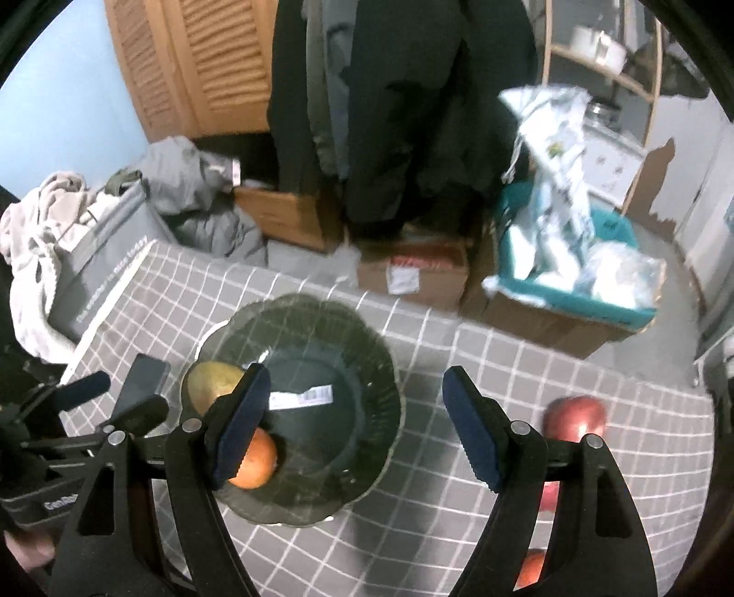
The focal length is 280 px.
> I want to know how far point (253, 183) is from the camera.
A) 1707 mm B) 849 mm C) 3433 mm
B
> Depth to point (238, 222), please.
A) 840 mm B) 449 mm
A
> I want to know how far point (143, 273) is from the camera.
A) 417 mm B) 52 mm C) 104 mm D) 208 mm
A
